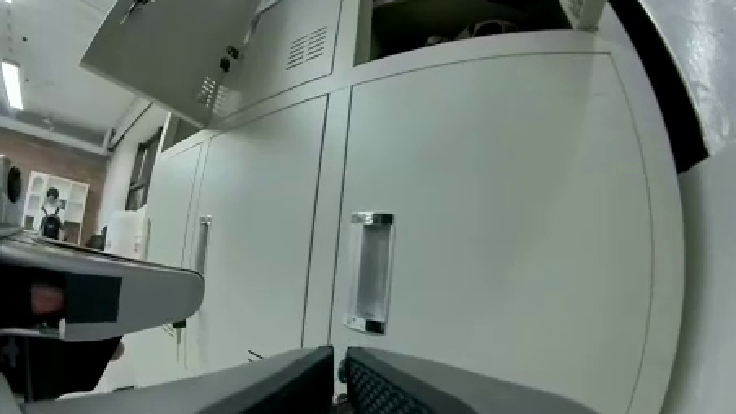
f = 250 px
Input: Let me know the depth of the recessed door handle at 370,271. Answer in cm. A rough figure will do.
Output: 22
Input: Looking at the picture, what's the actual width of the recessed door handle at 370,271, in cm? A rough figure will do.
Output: 4
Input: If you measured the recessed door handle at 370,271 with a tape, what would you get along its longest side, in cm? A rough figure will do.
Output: 11
